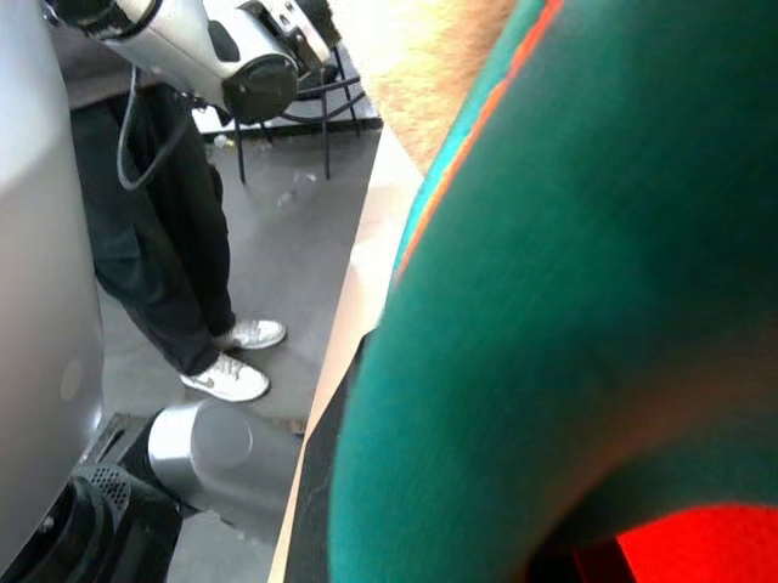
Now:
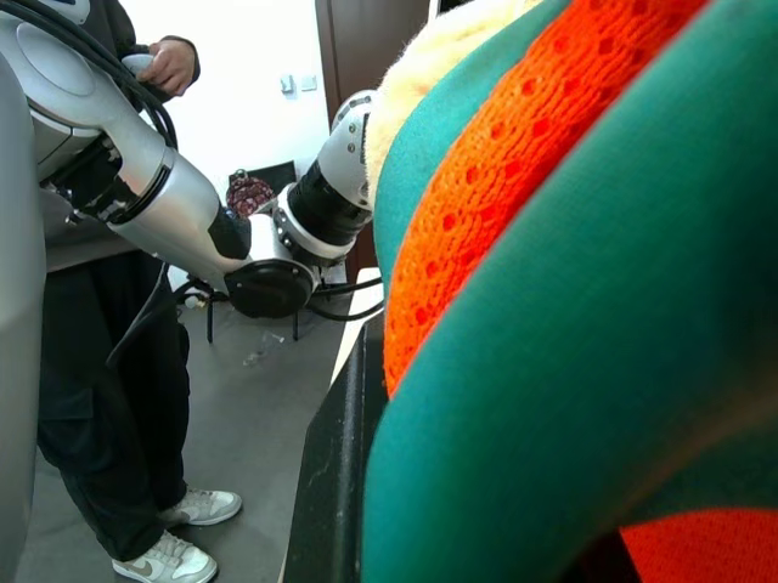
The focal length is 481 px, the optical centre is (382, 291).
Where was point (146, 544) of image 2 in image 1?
[206, 363]
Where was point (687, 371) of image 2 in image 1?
out of view
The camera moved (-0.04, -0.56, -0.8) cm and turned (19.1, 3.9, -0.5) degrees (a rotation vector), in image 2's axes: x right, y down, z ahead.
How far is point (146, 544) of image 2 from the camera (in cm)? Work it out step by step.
Same point in image 1: (206, 363)
Lens distortion: small
With the camera's turn undone = (206, 363) rotated by (-19.1, -3.9, 0.5) degrees = (143, 546)
Parallax in x = 143 - 146 = -3 px, too small to triangulate
Estimated depth ~ 117.1 cm
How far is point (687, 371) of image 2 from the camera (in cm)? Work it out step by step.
Same point in image 1: out of view, so can't triangulate
Estimated depth ~ 5.2 cm
